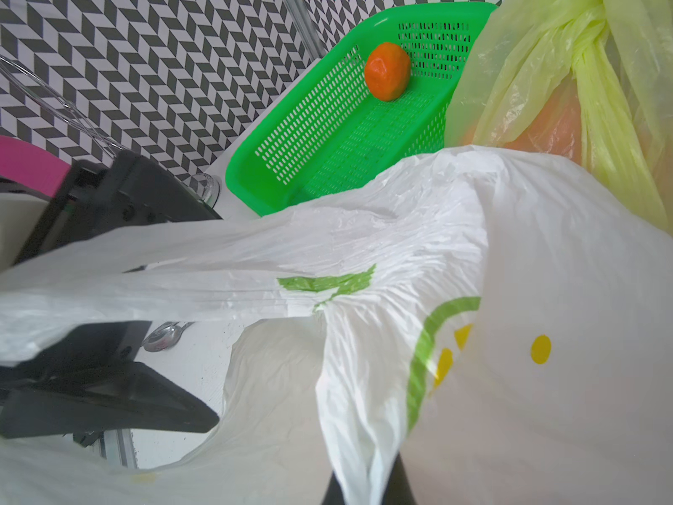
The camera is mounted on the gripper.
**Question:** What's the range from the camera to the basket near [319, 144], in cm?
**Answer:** 53.2 centimeters.

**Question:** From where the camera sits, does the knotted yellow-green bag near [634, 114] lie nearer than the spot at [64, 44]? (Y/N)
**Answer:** Y.

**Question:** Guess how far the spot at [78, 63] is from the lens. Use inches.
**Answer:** 21.1 inches.

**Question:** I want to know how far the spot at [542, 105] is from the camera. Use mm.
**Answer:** 210 millimeters.

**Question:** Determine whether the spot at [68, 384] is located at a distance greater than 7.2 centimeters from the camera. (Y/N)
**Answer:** Y.

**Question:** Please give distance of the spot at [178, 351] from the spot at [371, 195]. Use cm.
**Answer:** 41.3 centimeters.

